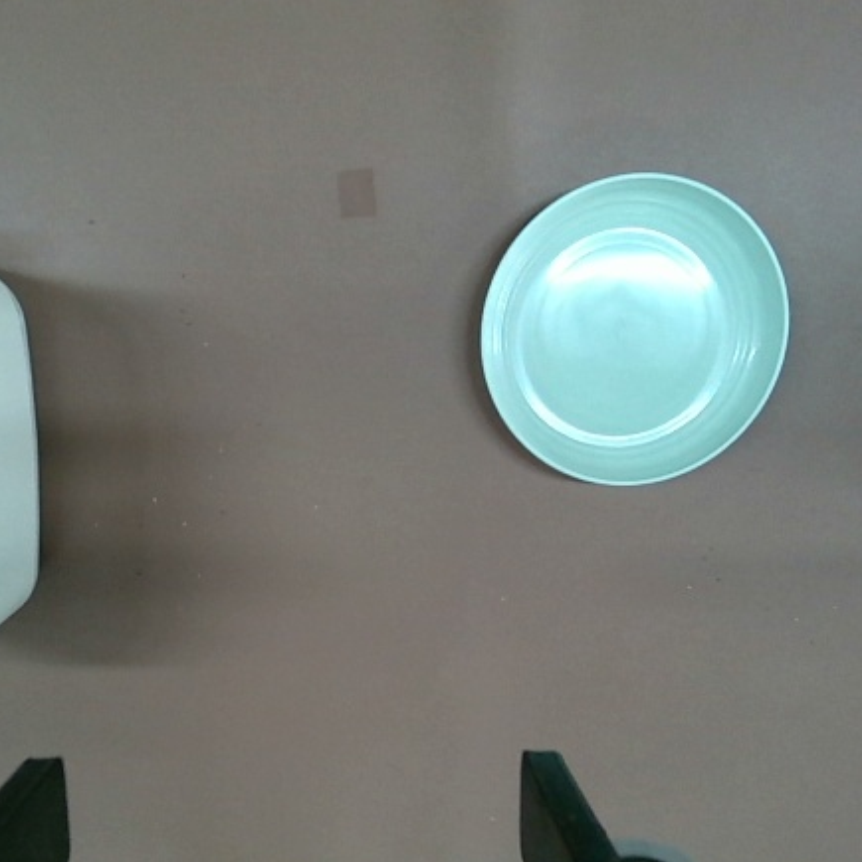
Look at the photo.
The real-world width of the mint-green plate is close to 7.8 inches.
The depth of the mint-green plate is 20.0 inches.
